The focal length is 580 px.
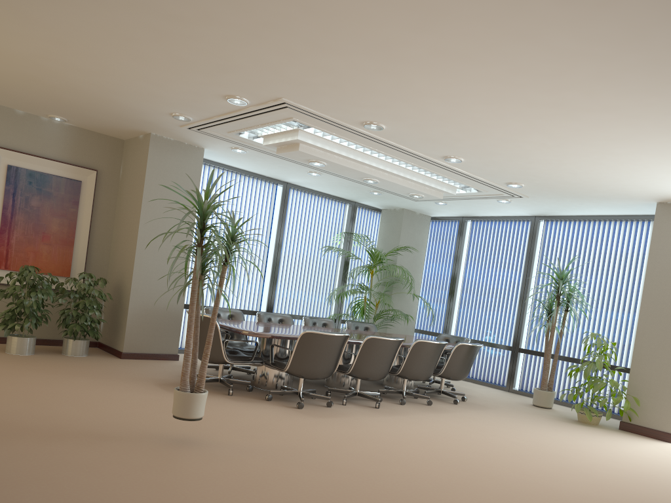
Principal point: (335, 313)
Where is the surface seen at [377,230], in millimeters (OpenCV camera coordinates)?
(841, -1660, 11681)

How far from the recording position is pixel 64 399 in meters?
5.18

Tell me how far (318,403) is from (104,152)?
15.7 feet

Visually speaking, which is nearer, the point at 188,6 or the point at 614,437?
the point at 188,6

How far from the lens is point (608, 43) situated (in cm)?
356

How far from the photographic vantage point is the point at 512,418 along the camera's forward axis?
7.42m

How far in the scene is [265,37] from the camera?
4181mm

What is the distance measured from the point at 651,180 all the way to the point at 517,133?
6.86 feet

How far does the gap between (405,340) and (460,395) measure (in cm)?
135

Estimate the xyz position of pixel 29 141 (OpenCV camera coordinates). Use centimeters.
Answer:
(-401, -225, 756)

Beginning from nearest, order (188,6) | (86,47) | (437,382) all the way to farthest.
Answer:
1. (188,6)
2. (86,47)
3. (437,382)

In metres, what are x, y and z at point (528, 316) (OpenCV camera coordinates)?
(3.32, 0.05, 9.94)

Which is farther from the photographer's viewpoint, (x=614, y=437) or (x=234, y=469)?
(x=614, y=437)

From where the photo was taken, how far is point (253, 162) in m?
8.63

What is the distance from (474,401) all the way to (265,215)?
460 centimetres

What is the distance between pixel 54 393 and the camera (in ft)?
17.5

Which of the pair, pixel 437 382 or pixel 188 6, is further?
pixel 437 382

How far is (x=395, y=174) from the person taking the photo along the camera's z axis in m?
7.65

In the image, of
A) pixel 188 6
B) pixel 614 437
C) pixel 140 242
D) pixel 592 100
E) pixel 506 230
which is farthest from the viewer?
pixel 506 230

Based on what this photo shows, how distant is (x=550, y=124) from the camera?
518 centimetres

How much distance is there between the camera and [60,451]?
12.5ft

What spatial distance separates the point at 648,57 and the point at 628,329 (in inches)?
230

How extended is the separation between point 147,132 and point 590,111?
217 inches
